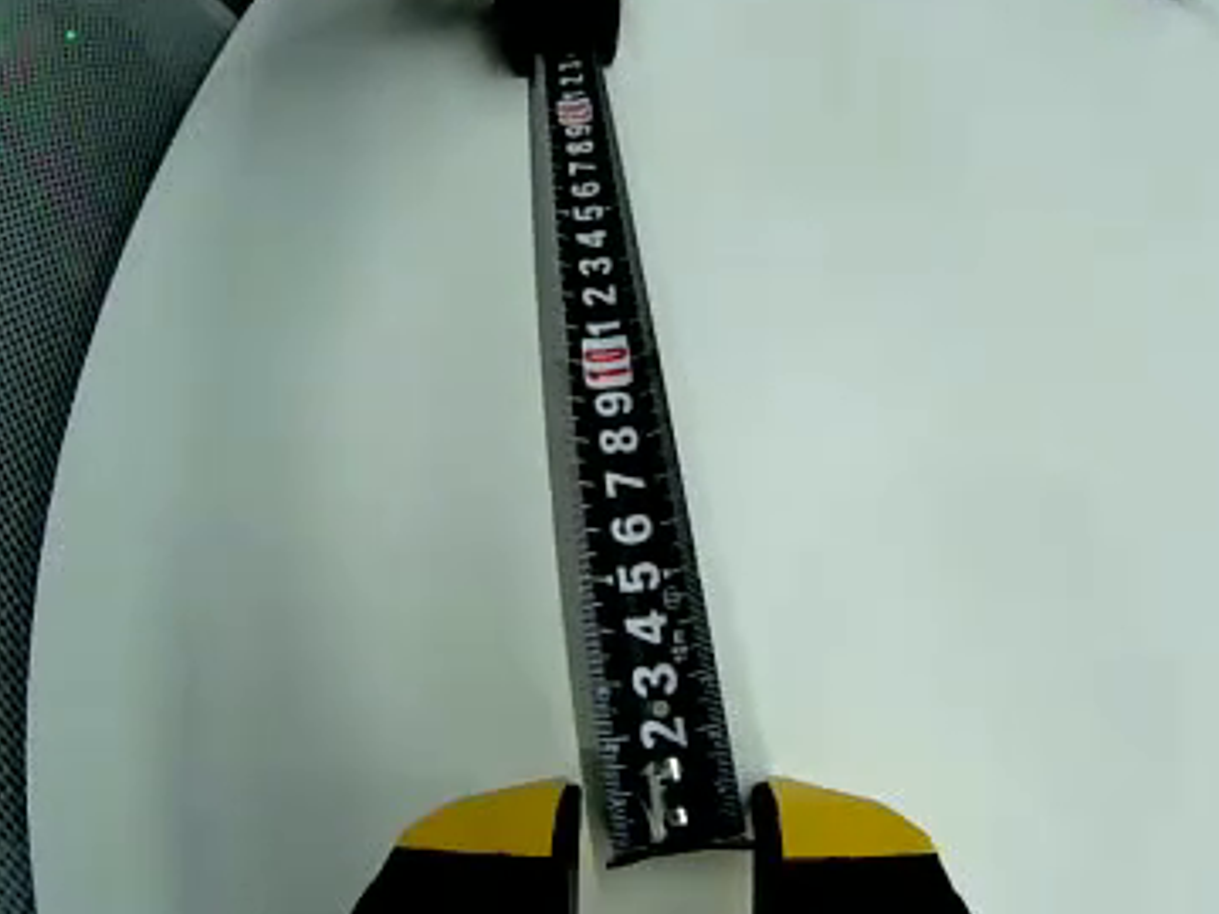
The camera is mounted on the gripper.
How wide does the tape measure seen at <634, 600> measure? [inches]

Looks like 1.0 inches.

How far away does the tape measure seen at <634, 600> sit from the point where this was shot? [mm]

The camera is 137 millimetres from the tape measure seen at <634, 600>.

